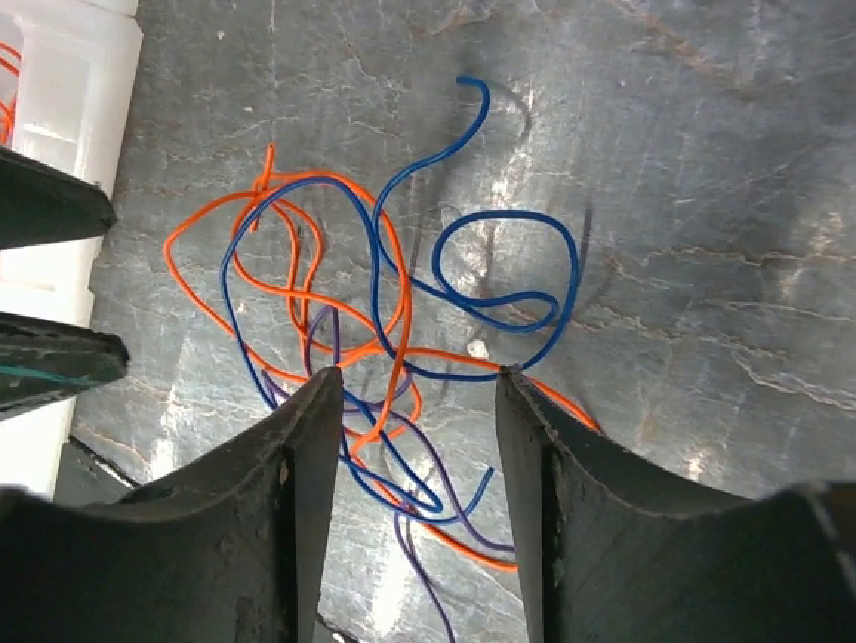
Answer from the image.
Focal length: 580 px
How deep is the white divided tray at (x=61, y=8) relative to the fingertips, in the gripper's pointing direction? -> ~93 mm
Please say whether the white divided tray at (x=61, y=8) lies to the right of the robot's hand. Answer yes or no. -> no
